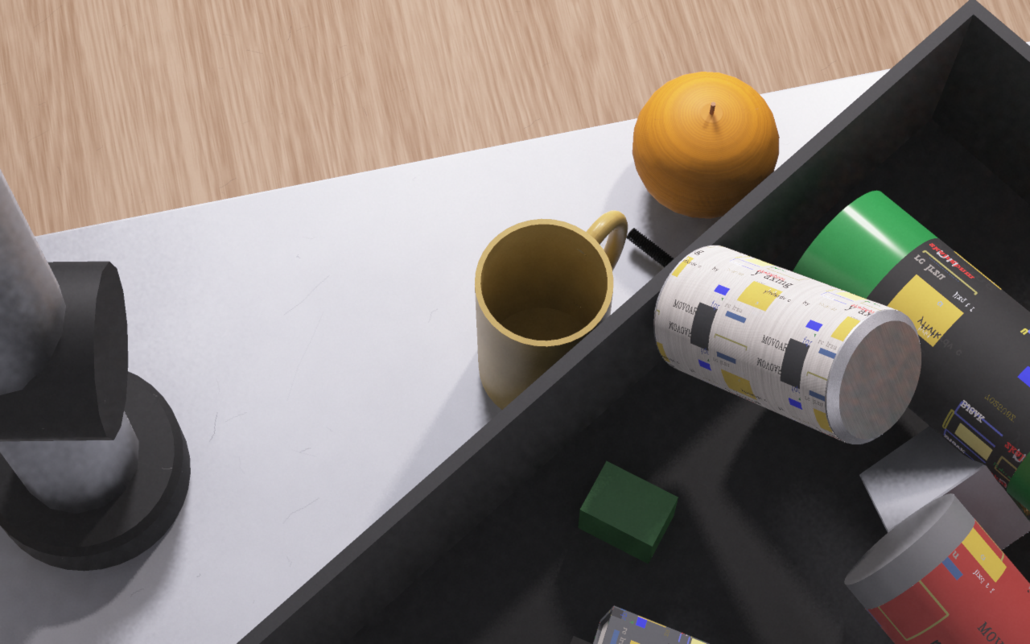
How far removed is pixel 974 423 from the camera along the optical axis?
991 mm

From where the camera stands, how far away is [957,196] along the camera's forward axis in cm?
115.9

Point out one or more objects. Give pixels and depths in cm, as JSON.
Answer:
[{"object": "mug", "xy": [541, 297], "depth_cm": 111.8}]

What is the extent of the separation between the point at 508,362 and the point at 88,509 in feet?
0.76

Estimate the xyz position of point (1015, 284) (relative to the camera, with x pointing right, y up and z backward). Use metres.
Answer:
(0.281, 0.021, -1.138)

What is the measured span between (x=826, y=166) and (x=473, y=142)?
35.10 inches

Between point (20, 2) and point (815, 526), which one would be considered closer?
point (815, 526)

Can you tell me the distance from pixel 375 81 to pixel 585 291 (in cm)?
92.1

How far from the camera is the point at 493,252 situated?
40.61 inches

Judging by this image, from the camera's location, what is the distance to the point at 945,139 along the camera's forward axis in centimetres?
117.3

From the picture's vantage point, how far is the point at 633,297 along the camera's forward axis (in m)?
1.01

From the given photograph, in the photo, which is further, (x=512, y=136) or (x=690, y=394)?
(x=512, y=136)

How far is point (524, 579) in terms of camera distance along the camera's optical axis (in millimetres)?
1074

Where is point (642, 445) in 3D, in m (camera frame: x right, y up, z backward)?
(0.069, -0.067, -1.102)

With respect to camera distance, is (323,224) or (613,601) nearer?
(613,601)

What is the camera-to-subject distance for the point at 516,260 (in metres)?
1.06

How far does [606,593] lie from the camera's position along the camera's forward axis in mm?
1071

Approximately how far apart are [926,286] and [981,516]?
11.9 cm
